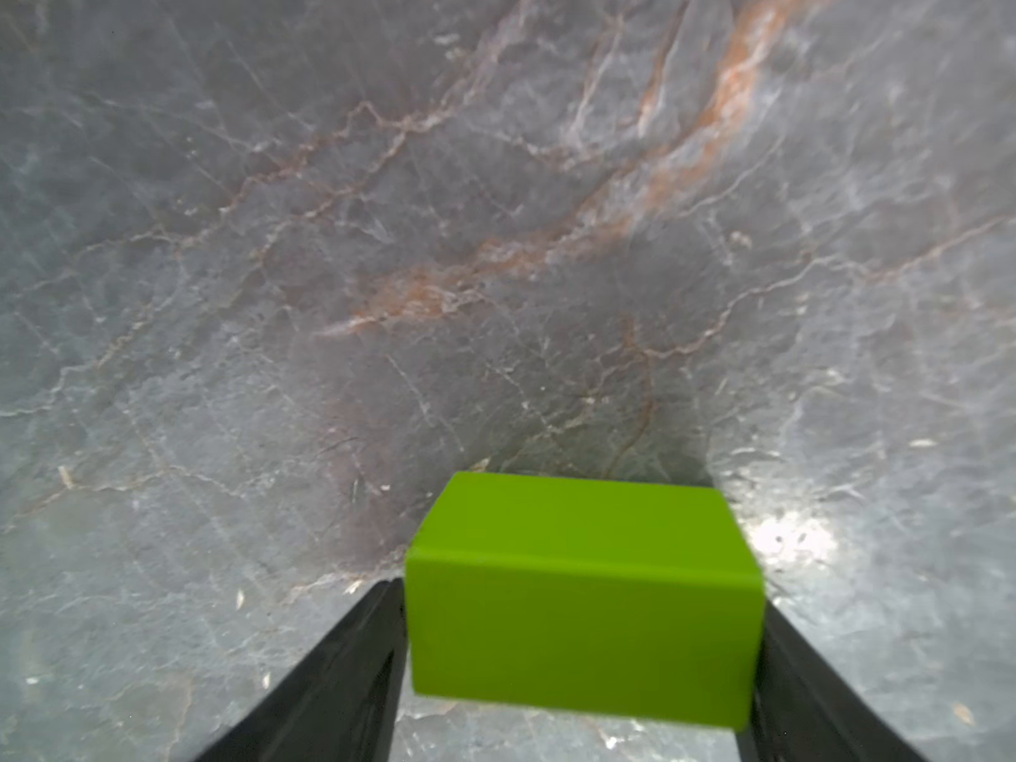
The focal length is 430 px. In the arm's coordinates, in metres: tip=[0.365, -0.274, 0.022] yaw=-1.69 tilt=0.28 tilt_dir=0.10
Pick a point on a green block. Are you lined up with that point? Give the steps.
Green block: pixel (583, 595)
Going straight down, the gripper lands at: (553, 610)
Offset right in the picture: about 0.006 m
Offset up in the picture: about 0.017 m
Picture right, in the arm's axes = (cos(yaw), sin(yaw)) = (cos(-1.69), sin(-1.69)) = (-0.119, -0.993)
Picture up, in the arm's axes = (-sin(yaw), cos(yaw)) = (0.993, -0.119)
Move = offset right * picture right + offset up * picture up = 0.006 * (-0.119, -0.993) + 0.017 * (0.993, -0.119) = (0.016, -0.008) m
Target = tip + move = (0.365, -0.274) + (0.016, -0.008) = (0.381, -0.282) m
Distance to move = sqrt(0.016^2 + (-0.008)^2) = 0.018 m
Lined up (within 0.02 m)? 0.018 < 0.02, so yes
